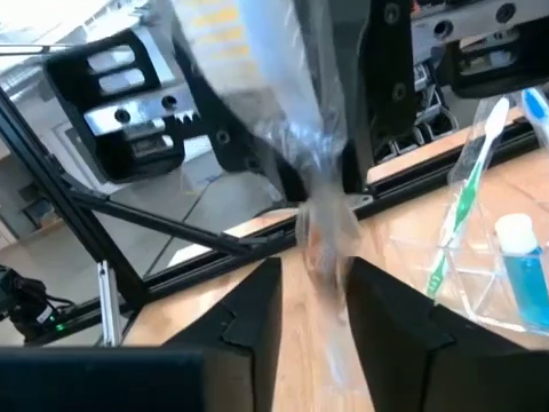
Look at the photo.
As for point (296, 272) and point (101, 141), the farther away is point (296, 272).
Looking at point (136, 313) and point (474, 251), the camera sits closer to point (474, 251).
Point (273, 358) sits 82 millimeters from the camera.
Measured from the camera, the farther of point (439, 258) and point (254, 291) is point (439, 258).
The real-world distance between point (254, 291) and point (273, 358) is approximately 16 millimeters.
